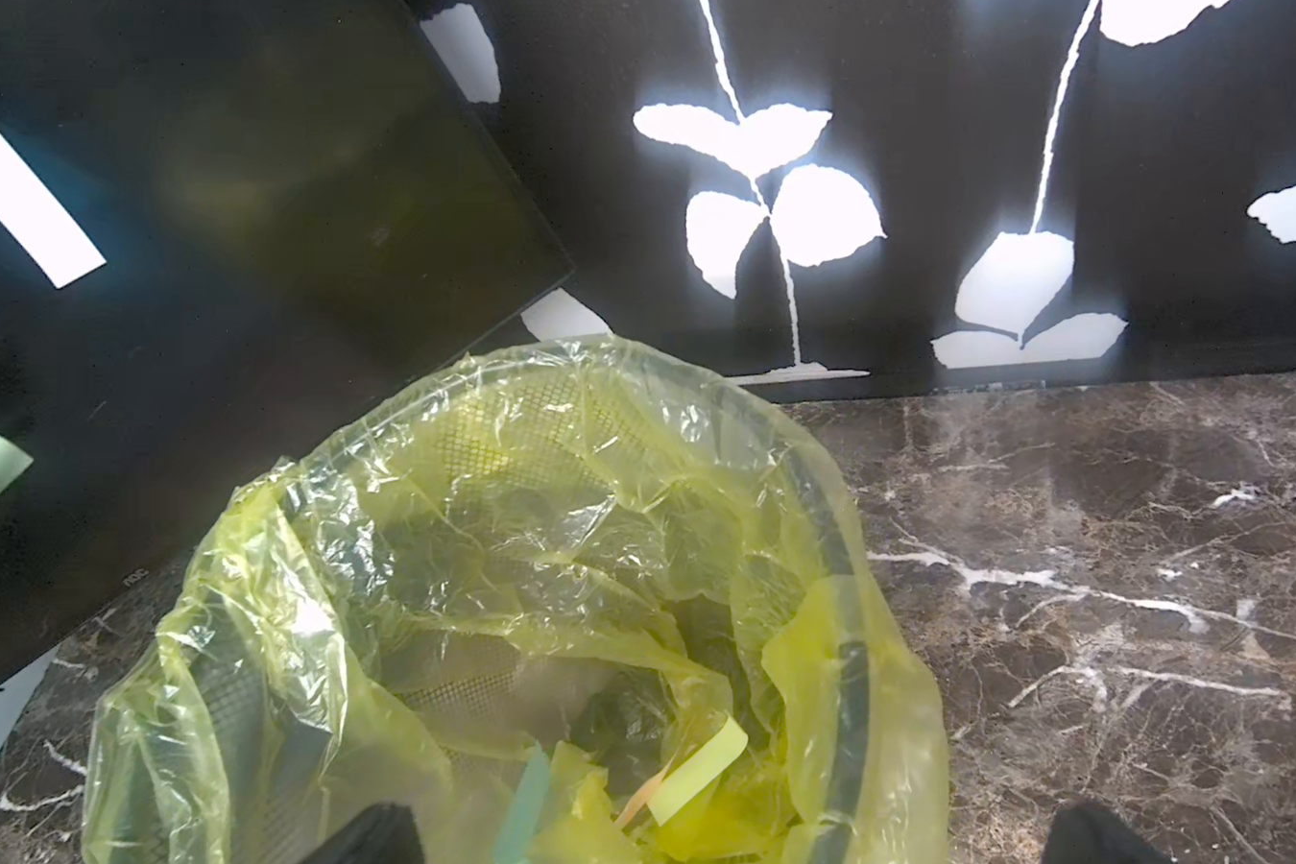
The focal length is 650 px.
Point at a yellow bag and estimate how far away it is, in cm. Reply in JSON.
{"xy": [290, 693], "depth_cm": 23.8}
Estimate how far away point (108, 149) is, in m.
0.249
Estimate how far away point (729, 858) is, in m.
0.352
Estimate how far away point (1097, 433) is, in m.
0.471
